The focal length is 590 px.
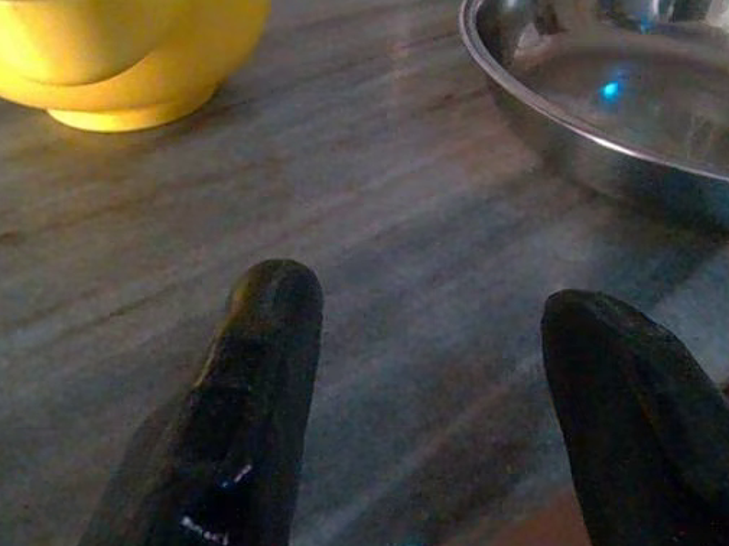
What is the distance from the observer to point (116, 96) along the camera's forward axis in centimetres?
15.9

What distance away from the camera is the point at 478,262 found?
141 mm

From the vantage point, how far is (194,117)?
0.182 m

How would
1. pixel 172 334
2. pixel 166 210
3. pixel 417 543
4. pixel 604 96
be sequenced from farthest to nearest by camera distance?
1. pixel 604 96
2. pixel 166 210
3. pixel 172 334
4. pixel 417 543

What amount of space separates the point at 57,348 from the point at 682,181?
0.471 ft

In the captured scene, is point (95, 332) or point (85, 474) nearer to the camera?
point (85, 474)

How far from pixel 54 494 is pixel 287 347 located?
0.055 metres

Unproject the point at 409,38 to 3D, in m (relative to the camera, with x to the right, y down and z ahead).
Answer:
(0.017, -0.092, 0.226)

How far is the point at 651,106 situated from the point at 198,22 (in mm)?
149

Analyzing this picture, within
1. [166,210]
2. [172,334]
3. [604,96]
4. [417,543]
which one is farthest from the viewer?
[604,96]

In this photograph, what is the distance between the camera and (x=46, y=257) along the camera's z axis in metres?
0.139

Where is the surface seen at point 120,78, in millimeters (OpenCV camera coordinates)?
(-64, -51, 155)

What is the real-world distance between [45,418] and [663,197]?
14.5cm

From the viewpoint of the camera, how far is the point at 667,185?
138 mm

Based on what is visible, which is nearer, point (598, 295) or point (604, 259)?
point (598, 295)

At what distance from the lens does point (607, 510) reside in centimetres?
7.8

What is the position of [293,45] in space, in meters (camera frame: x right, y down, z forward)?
(-0.027, -0.086, 0.220)

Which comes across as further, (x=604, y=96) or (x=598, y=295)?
(x=604, y=96)

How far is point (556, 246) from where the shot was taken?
14.5 centimetres

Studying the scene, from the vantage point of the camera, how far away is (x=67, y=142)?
172mm

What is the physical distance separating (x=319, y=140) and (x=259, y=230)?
1.66 inches

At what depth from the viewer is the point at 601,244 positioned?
0.145 metres

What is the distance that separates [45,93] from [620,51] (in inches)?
7.68
